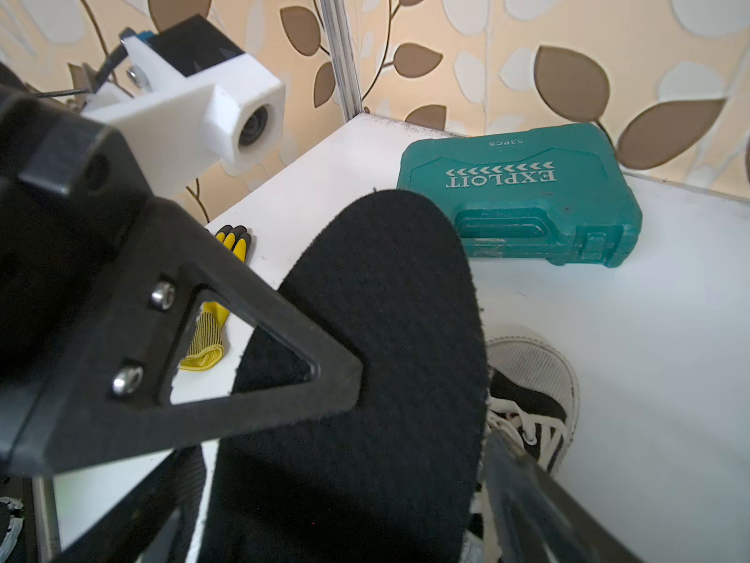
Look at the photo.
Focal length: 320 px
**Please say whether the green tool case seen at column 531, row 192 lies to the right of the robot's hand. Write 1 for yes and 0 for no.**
1

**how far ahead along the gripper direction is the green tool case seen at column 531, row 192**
~296 mm

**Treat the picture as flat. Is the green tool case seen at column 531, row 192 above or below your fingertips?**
above

